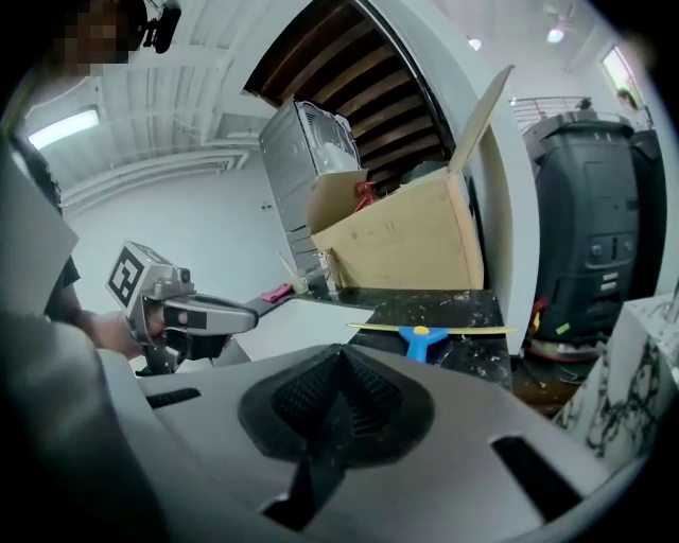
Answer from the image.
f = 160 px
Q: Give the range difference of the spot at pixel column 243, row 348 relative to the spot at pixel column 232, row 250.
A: -1.655 meters
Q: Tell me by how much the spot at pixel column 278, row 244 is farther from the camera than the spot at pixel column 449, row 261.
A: 2.270 meters
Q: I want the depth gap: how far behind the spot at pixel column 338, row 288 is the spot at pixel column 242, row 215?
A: 1.564 meters
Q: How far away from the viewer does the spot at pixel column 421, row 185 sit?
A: 0.289 meters
